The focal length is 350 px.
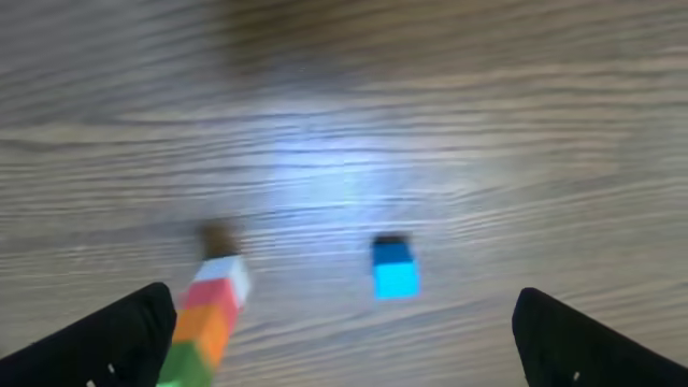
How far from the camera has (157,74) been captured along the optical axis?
0.203 meters

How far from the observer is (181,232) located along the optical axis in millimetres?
238

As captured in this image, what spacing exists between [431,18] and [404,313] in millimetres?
200

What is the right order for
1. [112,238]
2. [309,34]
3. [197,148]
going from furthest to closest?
[112,238], [197,148], [309,34]

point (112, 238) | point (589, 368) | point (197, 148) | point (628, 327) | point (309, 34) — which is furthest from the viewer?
point (628, 327)

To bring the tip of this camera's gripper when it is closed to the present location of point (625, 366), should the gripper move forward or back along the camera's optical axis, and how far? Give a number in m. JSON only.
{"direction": "back", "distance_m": 0.036}

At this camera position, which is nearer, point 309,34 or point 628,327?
point 309,34

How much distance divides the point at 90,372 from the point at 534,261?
0.262m

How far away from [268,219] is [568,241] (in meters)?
0.209

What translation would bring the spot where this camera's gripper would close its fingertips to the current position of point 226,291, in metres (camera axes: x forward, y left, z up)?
(0.113, 0.071, -0.027)

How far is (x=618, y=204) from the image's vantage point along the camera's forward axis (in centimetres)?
23.5

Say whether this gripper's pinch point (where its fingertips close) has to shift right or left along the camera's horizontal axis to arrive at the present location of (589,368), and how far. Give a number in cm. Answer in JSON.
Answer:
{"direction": "right", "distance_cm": 4.8}

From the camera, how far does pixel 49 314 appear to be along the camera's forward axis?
10.34 inches

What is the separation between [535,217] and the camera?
238 millimetres

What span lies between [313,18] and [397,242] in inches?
5.85

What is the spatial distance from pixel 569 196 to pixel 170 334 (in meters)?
0.244

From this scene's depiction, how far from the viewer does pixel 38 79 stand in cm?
20.3

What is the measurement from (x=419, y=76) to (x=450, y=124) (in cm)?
3.4

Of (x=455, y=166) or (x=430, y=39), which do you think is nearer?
(x=430, y=39)

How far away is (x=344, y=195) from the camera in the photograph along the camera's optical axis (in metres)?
0.230

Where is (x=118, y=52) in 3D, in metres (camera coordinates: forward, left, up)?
(0.198, 0.127, 0.083)

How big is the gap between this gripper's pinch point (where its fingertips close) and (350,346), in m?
0.199

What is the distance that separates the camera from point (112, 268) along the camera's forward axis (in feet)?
0.815

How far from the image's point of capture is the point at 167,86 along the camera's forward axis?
0.205 meters

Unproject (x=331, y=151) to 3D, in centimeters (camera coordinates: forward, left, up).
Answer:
(21.8, 0.7, 2.9)

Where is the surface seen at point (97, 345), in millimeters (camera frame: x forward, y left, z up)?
(71, 50, -30)

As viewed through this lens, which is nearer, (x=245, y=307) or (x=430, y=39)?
(x=430, y=39)
